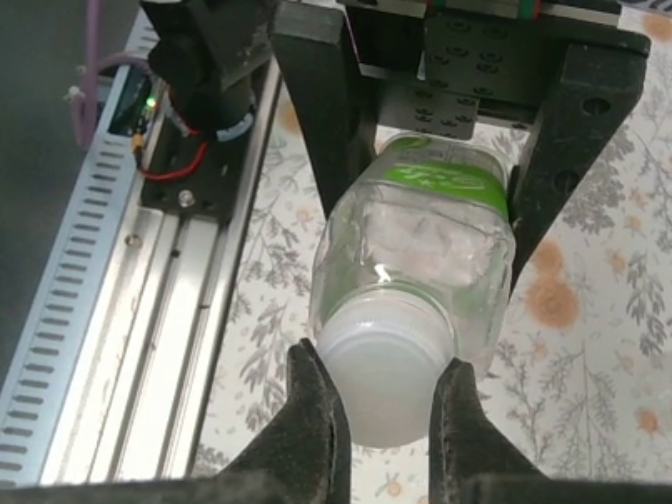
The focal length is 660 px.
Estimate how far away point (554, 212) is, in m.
0.215
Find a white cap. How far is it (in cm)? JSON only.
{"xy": [387, 346], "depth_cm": 14.2}
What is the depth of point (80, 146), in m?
0.515
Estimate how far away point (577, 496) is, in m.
0.034
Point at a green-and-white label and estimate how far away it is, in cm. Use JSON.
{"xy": [464, 181], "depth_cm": 20.1}
